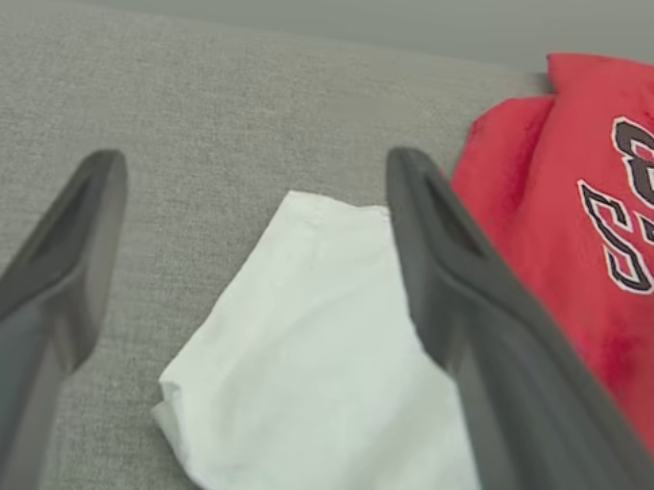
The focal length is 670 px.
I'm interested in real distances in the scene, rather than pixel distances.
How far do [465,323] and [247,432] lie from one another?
14.2 centimetres

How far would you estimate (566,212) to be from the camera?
0.314 m

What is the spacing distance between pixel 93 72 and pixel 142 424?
201 millimetres

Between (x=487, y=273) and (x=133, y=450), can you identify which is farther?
(x=133, y=450)

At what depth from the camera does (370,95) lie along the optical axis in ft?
1.234

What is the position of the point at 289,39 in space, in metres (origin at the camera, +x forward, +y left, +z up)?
(0.419, 0.023, 0.134)

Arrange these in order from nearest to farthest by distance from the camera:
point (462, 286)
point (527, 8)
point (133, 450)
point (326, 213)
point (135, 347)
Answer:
point (462, 286), point (133, 450), point (135, 347), point (326, 213), point (527, 8)

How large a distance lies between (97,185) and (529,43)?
27.29 inches

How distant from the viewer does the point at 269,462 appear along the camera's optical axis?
0.674 feet

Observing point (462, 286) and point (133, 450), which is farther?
point (133, 450)

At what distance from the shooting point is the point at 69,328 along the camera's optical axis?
0.077m

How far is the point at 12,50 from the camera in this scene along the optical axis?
1.066 ft

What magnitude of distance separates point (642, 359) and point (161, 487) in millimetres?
174

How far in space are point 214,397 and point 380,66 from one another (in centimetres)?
26.5

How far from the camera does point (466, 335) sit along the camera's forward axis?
8.0 cm

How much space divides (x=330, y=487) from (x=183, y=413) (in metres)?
0.047

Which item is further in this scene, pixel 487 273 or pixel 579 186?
pixel 579 186

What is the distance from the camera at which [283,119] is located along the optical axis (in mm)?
334

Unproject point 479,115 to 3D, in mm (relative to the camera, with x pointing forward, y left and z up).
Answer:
(390, -87, 76)

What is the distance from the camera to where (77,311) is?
79mm

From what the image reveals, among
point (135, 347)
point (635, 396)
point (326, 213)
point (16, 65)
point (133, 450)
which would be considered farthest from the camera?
point (16, 65)

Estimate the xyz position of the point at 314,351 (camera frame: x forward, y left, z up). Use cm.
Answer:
(23.5, 0.5, -3.5)

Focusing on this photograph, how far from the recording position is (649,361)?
0.261 m
